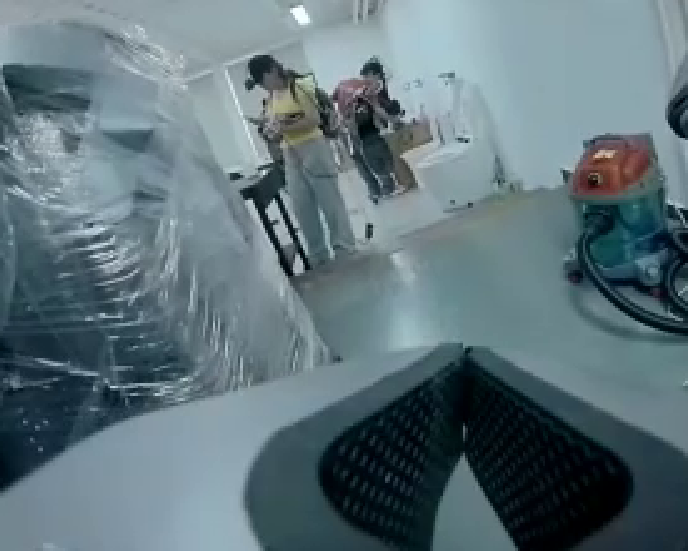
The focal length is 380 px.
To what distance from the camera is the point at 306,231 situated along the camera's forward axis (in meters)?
2.847

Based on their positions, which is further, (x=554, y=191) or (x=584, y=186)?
(x=554, y=191)

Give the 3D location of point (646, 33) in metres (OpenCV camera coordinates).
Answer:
(0.961, -0.757, 0.784)

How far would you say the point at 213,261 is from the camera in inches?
25.69

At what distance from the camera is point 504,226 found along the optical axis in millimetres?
1786

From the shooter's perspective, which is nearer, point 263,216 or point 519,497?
point 519,497

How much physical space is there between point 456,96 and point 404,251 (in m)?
1.981

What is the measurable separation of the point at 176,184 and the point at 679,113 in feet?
2.107

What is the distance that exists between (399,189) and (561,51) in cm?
271.3

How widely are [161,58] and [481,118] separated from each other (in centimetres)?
274.8

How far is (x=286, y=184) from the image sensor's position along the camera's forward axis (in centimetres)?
273.4

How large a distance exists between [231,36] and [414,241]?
4.239 meters

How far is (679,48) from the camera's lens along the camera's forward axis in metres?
0.681

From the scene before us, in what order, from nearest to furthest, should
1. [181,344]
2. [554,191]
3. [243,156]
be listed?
1. [181,344]
2. [554,191]
3. [243,156]

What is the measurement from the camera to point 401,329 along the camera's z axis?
1430mm

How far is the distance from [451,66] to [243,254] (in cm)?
316.9

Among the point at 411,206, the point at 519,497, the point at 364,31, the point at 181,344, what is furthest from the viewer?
the point at 364,31

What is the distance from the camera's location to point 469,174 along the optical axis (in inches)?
114.29

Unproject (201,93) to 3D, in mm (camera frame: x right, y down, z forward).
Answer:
(-2158, -2430, 5084)

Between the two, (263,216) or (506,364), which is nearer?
(506,364)

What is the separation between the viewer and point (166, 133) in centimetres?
57.5

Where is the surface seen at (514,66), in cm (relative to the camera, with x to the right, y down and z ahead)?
(98.2, -124.0, 185.7)

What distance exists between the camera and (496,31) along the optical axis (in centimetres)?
186.1
